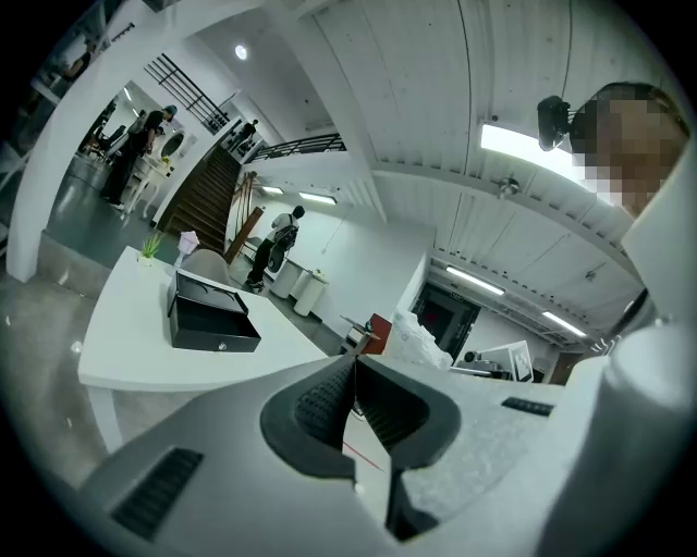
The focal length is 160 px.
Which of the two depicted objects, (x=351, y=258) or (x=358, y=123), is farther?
(x=351, y=258)

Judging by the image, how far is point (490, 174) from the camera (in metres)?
1.256

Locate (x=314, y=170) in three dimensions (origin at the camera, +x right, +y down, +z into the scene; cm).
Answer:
(-68.9, -202.3, 278.3)

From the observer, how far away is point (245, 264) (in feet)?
12.509

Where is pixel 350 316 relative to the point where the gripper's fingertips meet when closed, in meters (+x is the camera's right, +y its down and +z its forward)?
(-0.011, 0.656, 2.715)

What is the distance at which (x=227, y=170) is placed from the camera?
3.587 m

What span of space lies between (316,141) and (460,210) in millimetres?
3520

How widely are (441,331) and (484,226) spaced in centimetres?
356.0

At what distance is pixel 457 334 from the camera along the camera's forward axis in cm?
422.7

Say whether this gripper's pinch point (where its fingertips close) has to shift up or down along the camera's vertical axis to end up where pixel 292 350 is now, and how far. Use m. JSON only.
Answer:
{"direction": "down", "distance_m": 0.244}

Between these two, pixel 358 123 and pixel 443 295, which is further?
pixel 443 295

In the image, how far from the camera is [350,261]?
3.176 m

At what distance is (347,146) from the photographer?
5.799 ft

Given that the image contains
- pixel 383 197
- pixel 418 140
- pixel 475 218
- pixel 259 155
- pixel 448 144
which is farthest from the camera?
pixel 259 155

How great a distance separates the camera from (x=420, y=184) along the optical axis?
202.7 cm

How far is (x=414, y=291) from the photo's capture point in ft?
10.993

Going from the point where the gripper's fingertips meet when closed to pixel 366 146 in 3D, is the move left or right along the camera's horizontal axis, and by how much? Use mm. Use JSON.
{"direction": "right", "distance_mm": 198}

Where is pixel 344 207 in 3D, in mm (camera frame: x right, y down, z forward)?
(-132, -1619, 3690)

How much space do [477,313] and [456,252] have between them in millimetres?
2479

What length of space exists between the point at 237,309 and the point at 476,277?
134.89 inches

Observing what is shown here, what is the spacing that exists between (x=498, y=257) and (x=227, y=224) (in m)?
5.484

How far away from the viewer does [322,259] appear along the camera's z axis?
3.403 metres

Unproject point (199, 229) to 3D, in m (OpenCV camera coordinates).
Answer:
(-2.908, -0.907, 2.450)

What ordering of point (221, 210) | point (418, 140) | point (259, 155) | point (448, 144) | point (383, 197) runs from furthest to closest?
1. point (259, 155)
2. point (221, 210)
3. point (383, 197)
4. point (418, 140)
5. point (448, 144)

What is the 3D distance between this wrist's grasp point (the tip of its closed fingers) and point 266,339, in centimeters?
57.5

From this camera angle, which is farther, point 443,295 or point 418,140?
point 443,295

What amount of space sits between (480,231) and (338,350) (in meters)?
3.008
